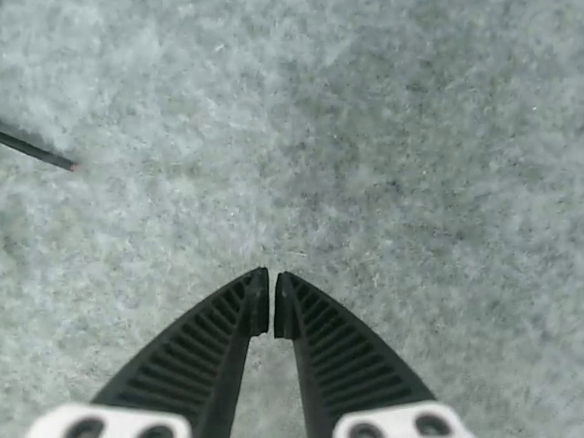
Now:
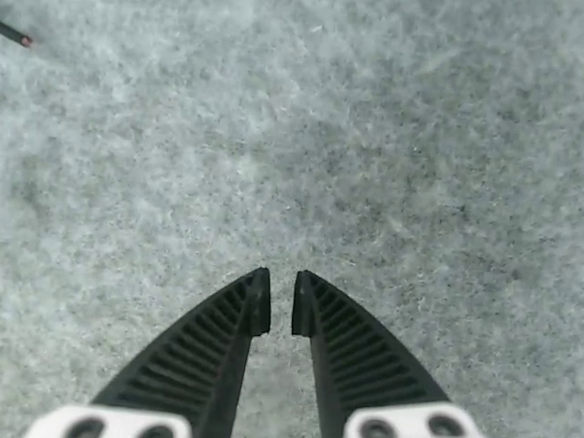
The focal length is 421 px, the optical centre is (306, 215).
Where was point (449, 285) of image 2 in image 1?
[398, 257]
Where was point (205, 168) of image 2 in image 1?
[150, 194]
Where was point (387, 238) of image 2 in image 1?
[330, 224]
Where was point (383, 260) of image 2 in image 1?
[330, 246]
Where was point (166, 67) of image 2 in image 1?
[95, 111]
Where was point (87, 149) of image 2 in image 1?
[44, 198]
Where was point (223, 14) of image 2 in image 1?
[134, 53]
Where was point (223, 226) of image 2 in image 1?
[177, 243]
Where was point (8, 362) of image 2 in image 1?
[20, 399]
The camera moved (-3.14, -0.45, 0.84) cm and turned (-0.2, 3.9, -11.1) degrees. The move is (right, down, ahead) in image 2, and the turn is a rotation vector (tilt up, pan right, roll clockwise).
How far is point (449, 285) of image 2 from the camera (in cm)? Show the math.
Same point in image 1: (398, 257)
Lens distortion: small
With the camera's turn undone = (398, 257) rotated by (0.2, -3.9, 11.1) degrees = (359, 269)
Parallax in x = 359 - 449 = -90 px
Pixels from centre = 359 - 306 = 53 px
Depth = (focal length * move right - pixels from centre * move ahead) / parallax = (421 * (-3.14) - 53 * 0.84) / (-90) = (-1321.94 - 44.52) / (-90) = -1366.46 / (-90) = 15.2 cm
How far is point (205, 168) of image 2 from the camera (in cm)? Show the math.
Same point in image 1: (150, 194)
Lens distortion: small
With the camera's turn undone = (150, 194) rotated by (0.2, -3.9, 11.1) degrees = (124, 159)
Parallax in x = 124 - 205 = -81 px
Pixels from centre = 124 - 306 = -182 px
Depth = (focal length * move right - pixels from centre * move ahead) / parallax = (421 * (-3.14) - (-182) * 0.84) / (-81) = (-1321.94 - (-152.88)) / (-81) = -1169.06 / (-81) = 14.4 cm
